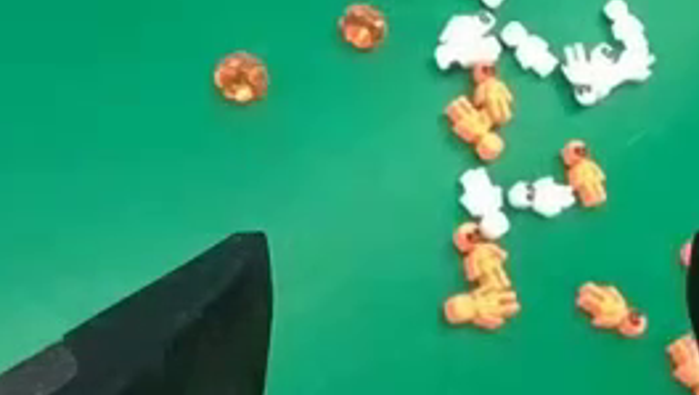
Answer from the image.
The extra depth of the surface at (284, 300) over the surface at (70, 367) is 28 centimetres.
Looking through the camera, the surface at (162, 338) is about 8 centimetres away.
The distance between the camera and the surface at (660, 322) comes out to 43 centimetres.
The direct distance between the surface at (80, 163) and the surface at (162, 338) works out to 29 centimetres.
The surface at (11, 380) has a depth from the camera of 7 centimetres.
